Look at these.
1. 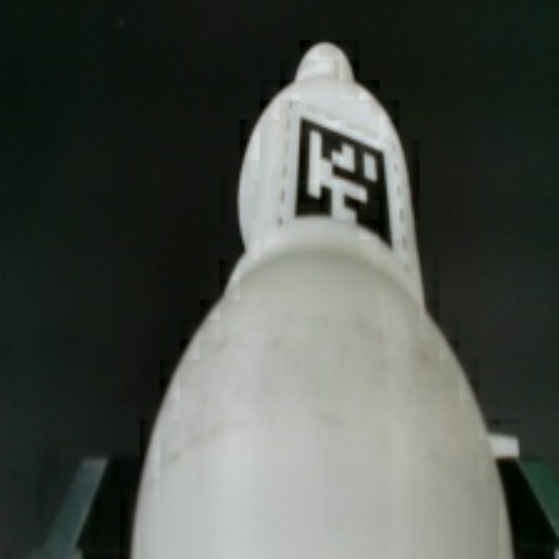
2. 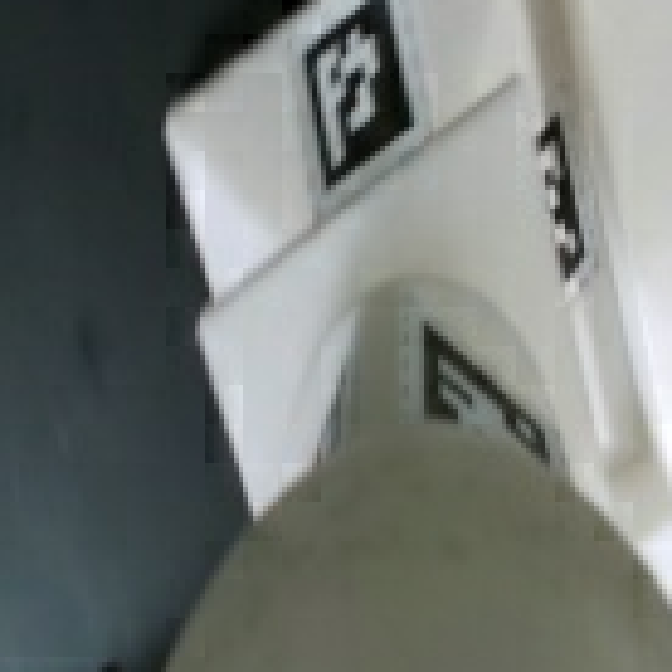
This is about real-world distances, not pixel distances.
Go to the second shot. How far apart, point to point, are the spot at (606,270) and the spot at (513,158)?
Roughly 2.4 in
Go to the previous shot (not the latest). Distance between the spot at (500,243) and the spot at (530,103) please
Roughly 2.6 in
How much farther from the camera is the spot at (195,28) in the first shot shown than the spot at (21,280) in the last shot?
1.4 in
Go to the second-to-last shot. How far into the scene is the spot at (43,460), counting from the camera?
Roughly 6.5 in
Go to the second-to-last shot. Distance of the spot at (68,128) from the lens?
Roughly 7.9 in
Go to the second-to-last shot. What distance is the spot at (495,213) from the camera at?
Roughly 8.8 in
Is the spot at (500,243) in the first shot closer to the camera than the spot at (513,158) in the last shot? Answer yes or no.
No
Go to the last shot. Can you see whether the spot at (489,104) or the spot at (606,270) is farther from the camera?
The spot at (606,270)
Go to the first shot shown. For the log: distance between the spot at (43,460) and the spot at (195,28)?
Roughly 5.8 in
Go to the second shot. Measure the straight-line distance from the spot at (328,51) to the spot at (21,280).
Roughly 3.3 in
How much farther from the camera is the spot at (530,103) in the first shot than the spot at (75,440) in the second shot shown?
1.8 in
